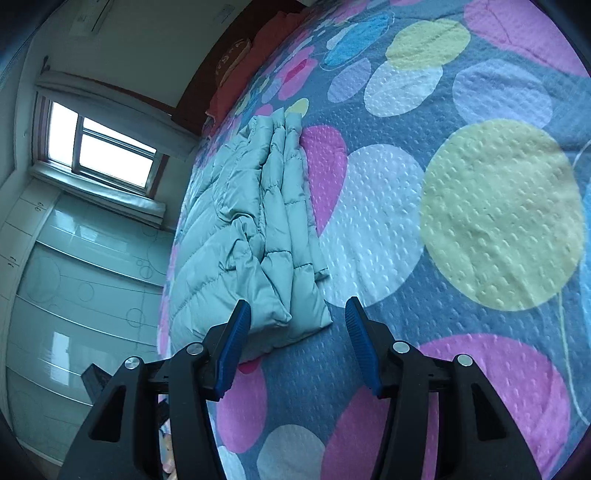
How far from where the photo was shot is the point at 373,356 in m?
0.071

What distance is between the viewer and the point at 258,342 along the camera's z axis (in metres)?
0.163

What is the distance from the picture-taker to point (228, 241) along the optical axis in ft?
0.471

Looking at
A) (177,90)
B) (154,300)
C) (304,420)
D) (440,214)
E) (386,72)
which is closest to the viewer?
(440,214)

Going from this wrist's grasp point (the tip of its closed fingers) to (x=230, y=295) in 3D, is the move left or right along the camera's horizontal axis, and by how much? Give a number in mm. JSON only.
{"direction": "left", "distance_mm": 40}

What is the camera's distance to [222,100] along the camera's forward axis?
113.2 cm

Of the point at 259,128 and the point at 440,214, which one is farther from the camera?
the point at 259,128

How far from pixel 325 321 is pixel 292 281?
0.035 meters

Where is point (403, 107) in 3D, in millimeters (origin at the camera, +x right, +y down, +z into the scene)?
(84, -113, 143)

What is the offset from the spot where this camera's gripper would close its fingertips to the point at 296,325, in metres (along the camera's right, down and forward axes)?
(-0.003, 0.016, 0.017)

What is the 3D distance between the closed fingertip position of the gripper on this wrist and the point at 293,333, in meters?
0.032

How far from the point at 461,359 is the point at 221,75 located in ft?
5.154

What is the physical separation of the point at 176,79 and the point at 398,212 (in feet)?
6.686

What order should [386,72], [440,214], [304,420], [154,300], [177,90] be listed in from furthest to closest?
[154,300]
[177,90]
[386,72]
[304,420]
[440,214]

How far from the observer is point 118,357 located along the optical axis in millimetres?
1362

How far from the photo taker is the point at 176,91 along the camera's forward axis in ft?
4.364

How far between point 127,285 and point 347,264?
2432 mm

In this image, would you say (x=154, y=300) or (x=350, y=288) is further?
(x=154, y=300)

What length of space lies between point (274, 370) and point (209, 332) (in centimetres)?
11.2

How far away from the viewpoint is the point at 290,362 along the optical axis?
164mm

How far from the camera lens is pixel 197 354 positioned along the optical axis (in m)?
0.071

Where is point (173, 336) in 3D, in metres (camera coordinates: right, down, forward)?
(-0.105, 0.074, 0.158)

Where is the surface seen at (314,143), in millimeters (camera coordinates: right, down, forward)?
(17, -119, 240)

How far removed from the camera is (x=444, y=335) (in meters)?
0.089

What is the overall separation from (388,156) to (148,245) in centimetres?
268.2

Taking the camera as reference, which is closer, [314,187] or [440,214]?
[440,214]

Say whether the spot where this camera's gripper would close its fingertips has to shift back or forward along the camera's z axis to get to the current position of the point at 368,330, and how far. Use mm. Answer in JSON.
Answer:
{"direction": "back", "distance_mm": 43}
